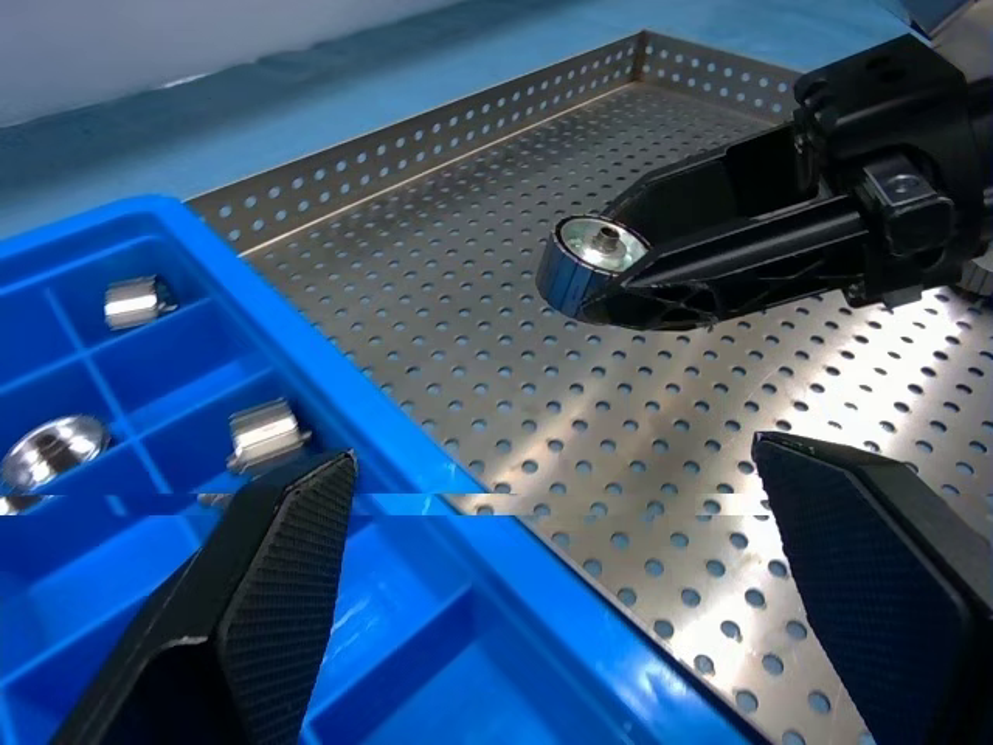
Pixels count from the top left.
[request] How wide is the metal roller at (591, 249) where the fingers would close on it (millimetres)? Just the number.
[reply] 32
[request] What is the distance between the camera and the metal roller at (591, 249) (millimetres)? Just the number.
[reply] 176
